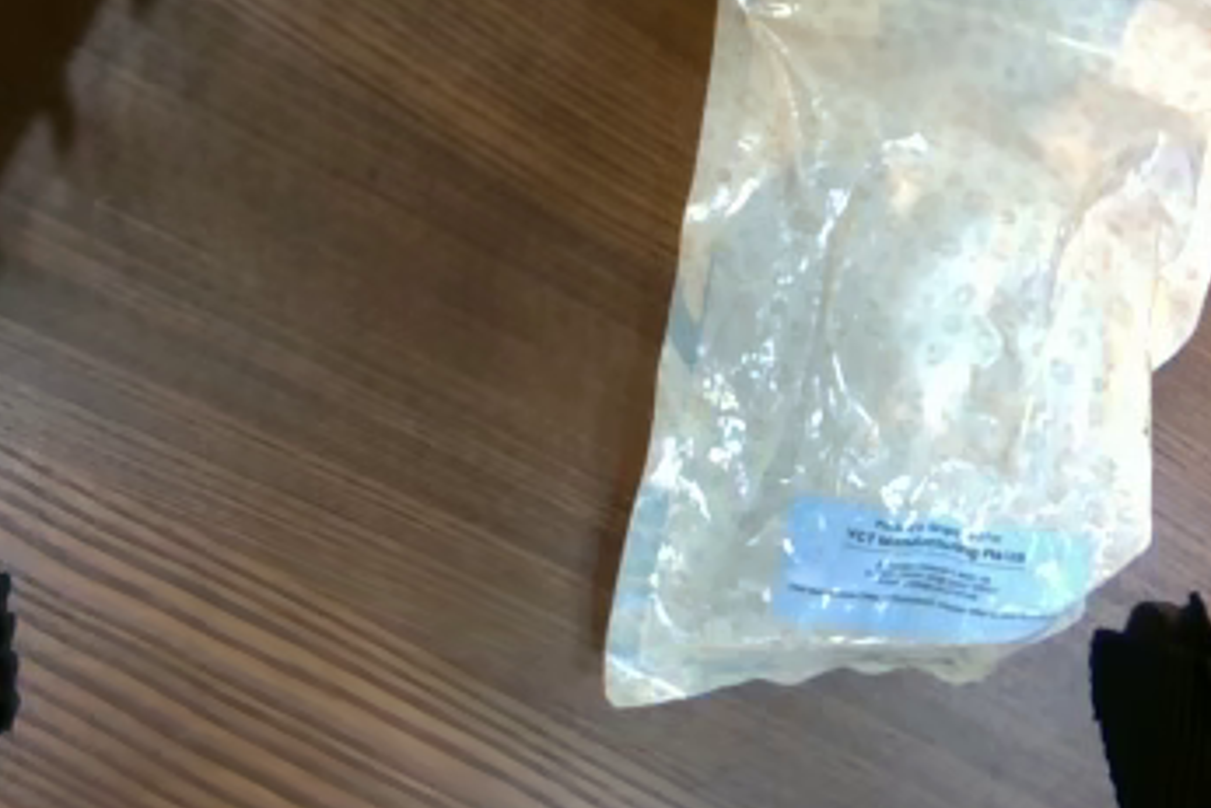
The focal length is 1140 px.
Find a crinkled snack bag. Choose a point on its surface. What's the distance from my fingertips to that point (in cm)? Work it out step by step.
Where the fingertips would meet: at (533, 671), depth ~ 9.5 cm
Crinkled snack bag: at (1013, 50), depth ~ 28.7 cm
Forward = object depth - fingertip depth = 28.7 - 9.5 = 19.2 cm
Right of the fingertips ~ 12.0 cm
Down from the fingertips ~ -8.9 cm
Total distance = sqrt(forward**2 + right**2 + down**2) = sqrt(19.2**2 + 12.0**2 + (-8.9)**2) = 24.3 cm
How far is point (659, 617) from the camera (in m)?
0.299
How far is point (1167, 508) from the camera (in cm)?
33.7
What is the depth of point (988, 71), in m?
0.288
